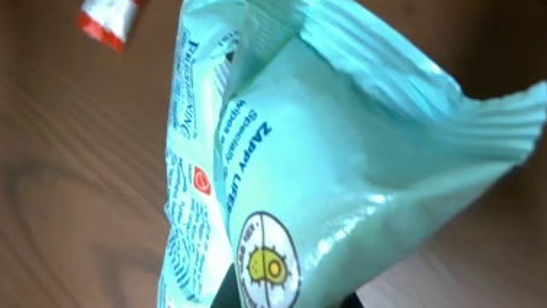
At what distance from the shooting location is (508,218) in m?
0.192

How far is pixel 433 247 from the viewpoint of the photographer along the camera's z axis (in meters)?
0.205

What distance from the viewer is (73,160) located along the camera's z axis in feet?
1.000

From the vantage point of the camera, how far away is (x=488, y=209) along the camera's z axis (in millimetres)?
195

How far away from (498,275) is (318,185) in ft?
0.519

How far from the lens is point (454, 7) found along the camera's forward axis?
0.201 m

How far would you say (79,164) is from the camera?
30.3cm

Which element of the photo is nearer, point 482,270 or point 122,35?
point 482,270

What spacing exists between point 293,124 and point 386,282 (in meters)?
0.160

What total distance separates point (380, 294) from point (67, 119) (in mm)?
223

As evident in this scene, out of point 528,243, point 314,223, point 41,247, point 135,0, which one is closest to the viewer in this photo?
point 314,223

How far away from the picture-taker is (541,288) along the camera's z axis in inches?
7.35

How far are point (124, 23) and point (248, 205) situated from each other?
0.237 metres

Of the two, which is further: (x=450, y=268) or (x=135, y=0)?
(x=135, y=0)

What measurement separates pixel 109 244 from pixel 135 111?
0.272 feet

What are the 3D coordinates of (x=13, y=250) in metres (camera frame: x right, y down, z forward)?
(-0.180, 0.067, 0.330)

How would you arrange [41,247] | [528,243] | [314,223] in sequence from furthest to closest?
[41,247], [528,243], [314,223]

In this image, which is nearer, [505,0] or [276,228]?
[276,228]

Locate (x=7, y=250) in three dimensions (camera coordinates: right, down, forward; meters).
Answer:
(-0.186, 0.067, 0.333)

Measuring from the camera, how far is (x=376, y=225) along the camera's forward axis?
2.55 inches

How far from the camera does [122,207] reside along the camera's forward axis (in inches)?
11.24

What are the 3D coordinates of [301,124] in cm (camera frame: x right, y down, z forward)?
(0.4, -0.5, 7.4)

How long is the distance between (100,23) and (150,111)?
63 millimetres
